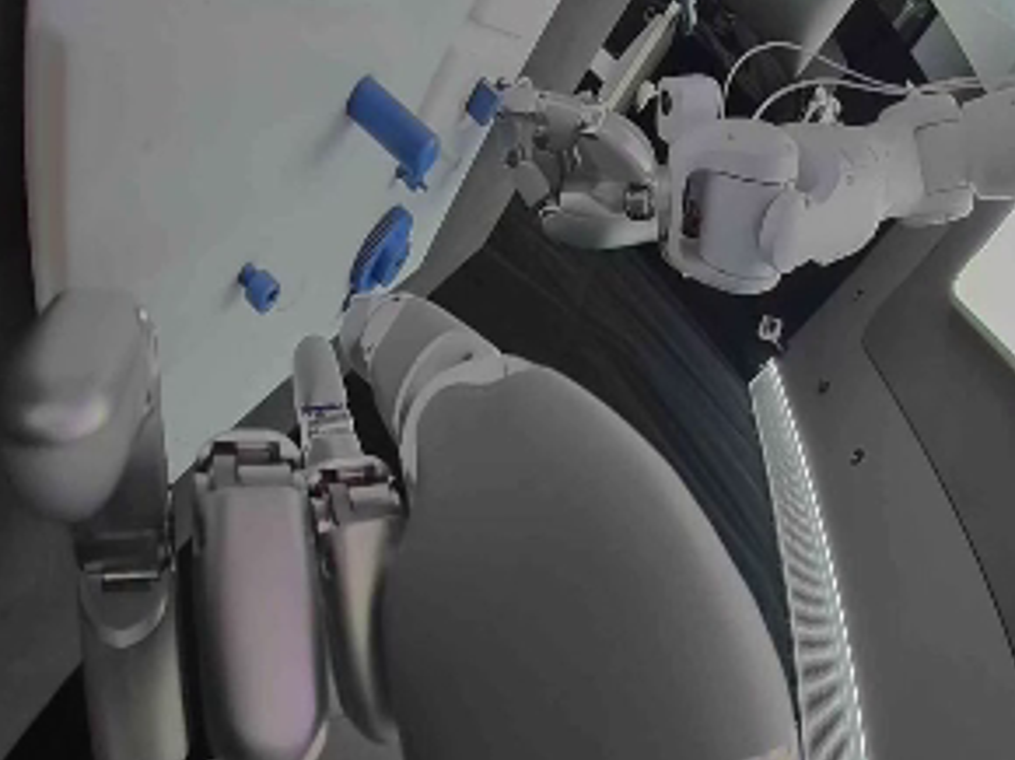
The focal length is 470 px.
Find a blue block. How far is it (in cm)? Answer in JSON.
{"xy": [376, 110], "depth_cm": 16.6}
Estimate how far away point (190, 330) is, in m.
0.166
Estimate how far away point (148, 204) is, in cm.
11.0
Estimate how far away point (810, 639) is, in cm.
135.3
